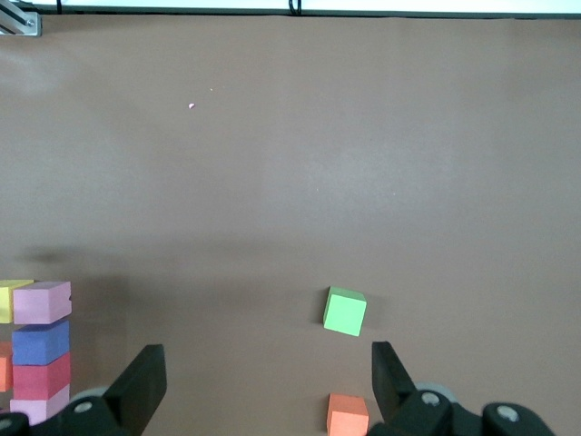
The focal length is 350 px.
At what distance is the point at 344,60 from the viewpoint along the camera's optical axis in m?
0.615

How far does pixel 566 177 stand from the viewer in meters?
0.617

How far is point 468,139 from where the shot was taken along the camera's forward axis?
61.8 centimetres

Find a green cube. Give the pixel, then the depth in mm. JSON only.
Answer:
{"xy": [345, 312], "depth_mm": 584}

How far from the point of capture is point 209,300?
2.110ft

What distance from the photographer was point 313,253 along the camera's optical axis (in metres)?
0.635

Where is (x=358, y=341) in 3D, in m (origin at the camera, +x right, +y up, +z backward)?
(0.120, -0.224, -0.641)

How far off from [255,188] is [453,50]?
424mm

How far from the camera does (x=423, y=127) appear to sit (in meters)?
0.619

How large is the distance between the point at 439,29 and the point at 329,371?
64.3cm

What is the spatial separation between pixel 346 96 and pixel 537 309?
1.693 ft

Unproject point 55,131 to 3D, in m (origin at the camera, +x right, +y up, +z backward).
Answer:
(-0.432, 0.161, -0.635)

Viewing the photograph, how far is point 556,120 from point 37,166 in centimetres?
93.6

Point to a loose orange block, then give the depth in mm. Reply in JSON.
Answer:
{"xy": [347, 415], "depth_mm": 594}

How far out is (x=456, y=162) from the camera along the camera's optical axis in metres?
0.620

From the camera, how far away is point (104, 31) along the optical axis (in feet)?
2.046
